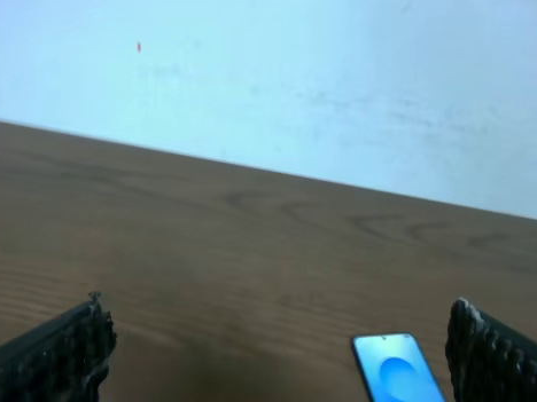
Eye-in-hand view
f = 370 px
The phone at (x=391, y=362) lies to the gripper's right.
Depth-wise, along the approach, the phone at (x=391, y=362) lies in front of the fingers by 0.20 meters.
